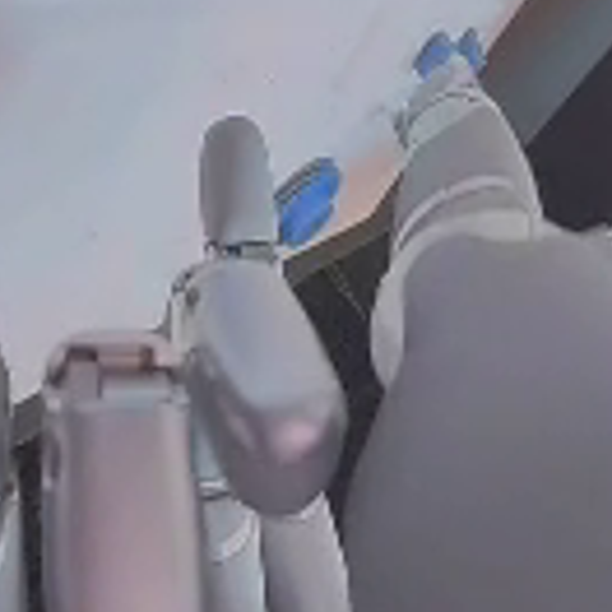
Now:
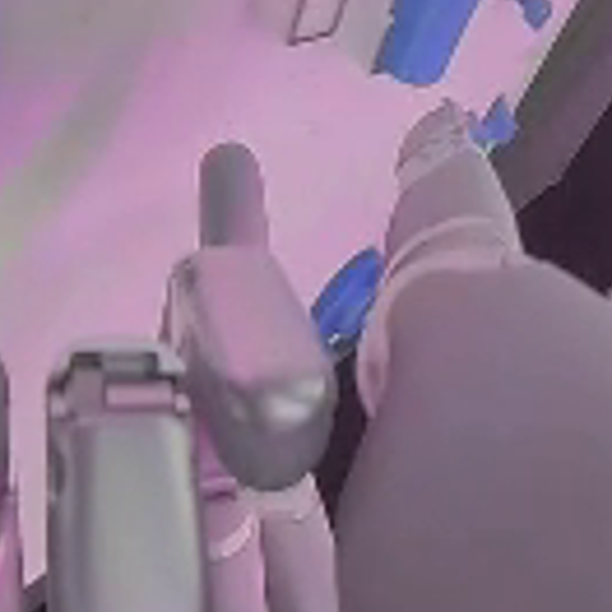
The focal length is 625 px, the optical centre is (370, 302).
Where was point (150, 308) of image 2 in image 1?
[118, 118]
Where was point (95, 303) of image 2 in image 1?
[67, 88]
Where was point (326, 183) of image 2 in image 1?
[303, 47]
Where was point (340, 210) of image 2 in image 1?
[310, 89]
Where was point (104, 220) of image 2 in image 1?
out of view
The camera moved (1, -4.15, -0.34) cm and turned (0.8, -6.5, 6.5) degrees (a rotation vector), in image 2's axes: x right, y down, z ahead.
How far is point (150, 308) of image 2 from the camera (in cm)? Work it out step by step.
Match in image 1: (118, 118)
Lens distortion: too large to triangulate
Depth ≈ 21.8 cm
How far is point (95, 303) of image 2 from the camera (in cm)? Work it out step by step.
Match in image 1: (67, 88)
Lens distortion: too large to triangulate
Depth ≈ 19.1 cm
